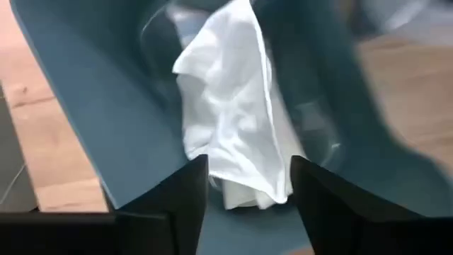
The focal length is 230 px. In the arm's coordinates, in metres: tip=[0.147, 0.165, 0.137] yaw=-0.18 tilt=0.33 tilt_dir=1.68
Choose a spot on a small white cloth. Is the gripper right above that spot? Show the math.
Small white cloth: at (230, 106)
Where the gripper would land: (250, 149)
Gap right in the image ≈ -0.017 m
Gap up in the image ≈ 0.036 m
Image right, in the arm's axes = (cos(yaw), sin(yaw)) = (cos(-0.18), sin(-0.18)) = (0.984, -0.179)
Image up, in the arm's axes = (-sin(yaw), cos(yaw)) = (0.179, 0.984)
Move = gap right × image right + gap up × image up = -0.017 × (0.984, -0.179) + 0.036 × (0.179, 0.984) = (-0.010, 0.038) m
Target = tip + move = (0.147, 0.165) + (-0.010, 0.038) = (0.137, 0.203) m
Length of the move = √((-0.010)² + 0.038²) = 0.039 m
Lined up (within 0.02 m)? 0.039 ≥ 0.02, so no
